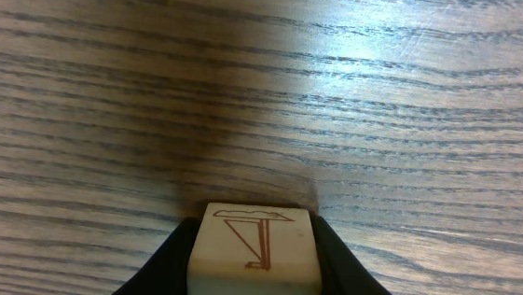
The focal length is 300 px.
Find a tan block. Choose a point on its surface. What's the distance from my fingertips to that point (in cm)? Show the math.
Where the fingertips would meet: at (242, 235), depth ≈ 9.5 cm
Tan block: at (254, 257), depth ≈ 7.3 cm
Forward = object depth - fingertip depth = 7.3 - 9.5 = -2.2 cm
Right of the fingertips ≈ 0.3 cm
Down from the fingertips ≈ -0.2 cm
Straight-line distance = sqrt(forward^2 + right^2 + down^2) = sqrt((-2.2)^2 + 0.3^2 + (-0.2)^2) = 2.2 cm
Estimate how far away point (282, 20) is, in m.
0.082
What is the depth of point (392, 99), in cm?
8.6
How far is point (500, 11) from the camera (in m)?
0.080
